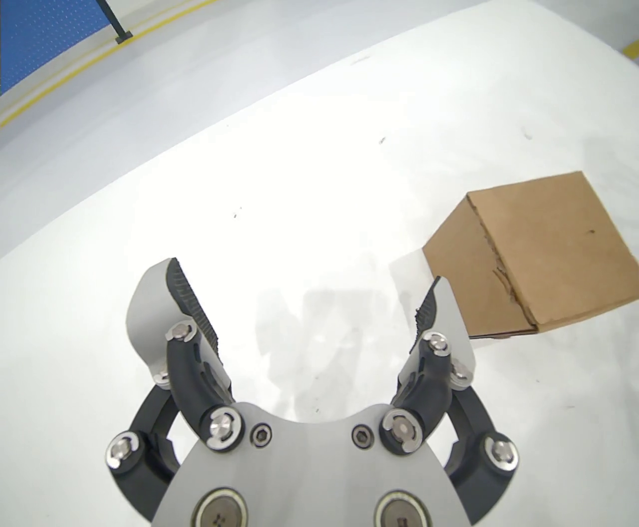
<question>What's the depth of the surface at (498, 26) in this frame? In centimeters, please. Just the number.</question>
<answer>31.3</answer>
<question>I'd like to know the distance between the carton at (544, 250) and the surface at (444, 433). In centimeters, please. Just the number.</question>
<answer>13.7</answer>
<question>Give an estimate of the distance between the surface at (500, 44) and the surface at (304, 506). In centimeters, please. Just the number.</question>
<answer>51.8</answer>
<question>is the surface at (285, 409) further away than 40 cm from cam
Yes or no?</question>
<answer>no</answer>
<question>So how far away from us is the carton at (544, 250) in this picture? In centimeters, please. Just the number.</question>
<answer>11.8</answer>
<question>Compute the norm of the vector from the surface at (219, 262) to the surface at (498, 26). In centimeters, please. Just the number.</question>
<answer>51.8</answer>
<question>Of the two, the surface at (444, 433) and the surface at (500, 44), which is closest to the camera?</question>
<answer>surface at (444, 433)</answer>
